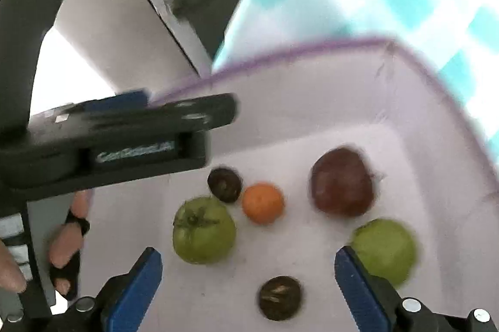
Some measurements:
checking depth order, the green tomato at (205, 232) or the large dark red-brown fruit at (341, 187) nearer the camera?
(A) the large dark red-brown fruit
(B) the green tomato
(A)
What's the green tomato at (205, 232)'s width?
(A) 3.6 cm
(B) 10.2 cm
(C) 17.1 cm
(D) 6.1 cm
(D)
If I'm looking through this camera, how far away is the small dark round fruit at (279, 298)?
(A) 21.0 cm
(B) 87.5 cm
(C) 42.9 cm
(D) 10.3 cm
(A)
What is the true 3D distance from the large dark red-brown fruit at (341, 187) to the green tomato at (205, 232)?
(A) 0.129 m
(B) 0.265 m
(A)
